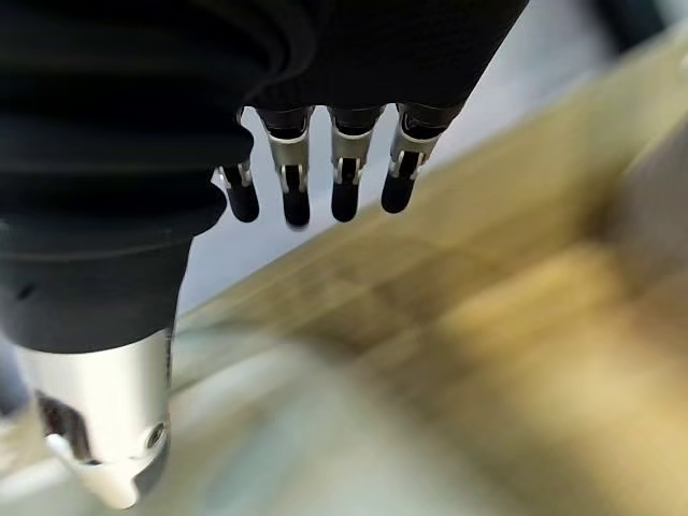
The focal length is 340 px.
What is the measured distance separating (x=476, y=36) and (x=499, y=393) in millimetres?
177

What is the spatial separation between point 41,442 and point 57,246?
0.779 ft

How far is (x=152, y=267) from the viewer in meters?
0.06

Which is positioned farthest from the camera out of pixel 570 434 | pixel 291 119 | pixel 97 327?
pixel 570 434

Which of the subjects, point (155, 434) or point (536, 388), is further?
point (536, 388)

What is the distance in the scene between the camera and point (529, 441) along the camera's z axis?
0.16 meters

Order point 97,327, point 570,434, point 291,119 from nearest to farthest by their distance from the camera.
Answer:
point 97,327 → point 291,119 → point 570,434

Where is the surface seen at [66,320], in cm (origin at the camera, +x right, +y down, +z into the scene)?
(-4.7, 0.8, 6.2)

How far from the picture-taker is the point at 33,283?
56 mm

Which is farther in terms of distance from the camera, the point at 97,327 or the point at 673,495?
the point at 673,495

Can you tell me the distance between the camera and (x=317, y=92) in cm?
7.8

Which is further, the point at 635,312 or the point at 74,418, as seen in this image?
the point at 635,312

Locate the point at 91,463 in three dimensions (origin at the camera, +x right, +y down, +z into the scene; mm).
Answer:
(-54, 44, 78)

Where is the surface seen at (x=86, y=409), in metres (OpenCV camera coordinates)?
(-0.050, 0.028, 0.071)

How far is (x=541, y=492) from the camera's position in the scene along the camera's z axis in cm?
14.5

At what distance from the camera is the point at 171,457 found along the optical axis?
178 mm

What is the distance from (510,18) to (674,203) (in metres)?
0.20

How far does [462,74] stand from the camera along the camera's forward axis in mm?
76

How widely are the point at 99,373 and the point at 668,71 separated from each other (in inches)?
13.44

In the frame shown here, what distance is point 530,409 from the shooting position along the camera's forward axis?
177 mm

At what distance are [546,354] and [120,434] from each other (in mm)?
212

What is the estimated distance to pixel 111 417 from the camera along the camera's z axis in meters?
0.07

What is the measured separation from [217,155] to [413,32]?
0.142ft
